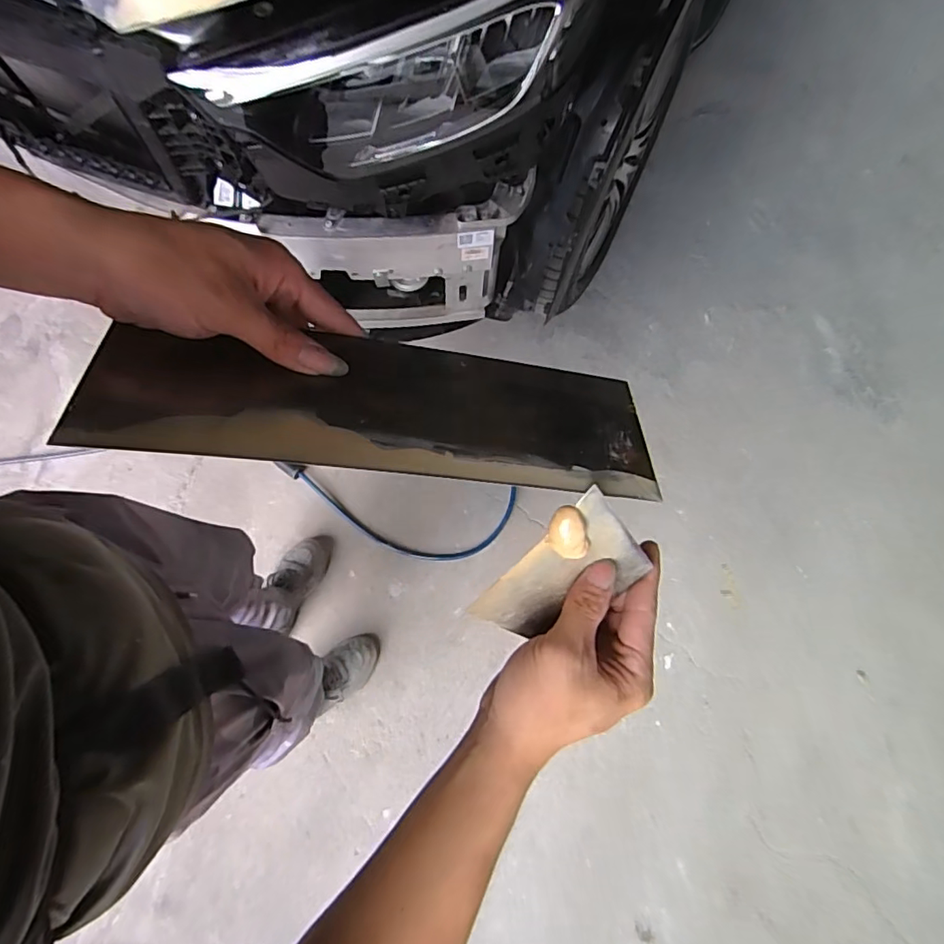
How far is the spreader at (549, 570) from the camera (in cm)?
33.2
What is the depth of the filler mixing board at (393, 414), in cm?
31.3
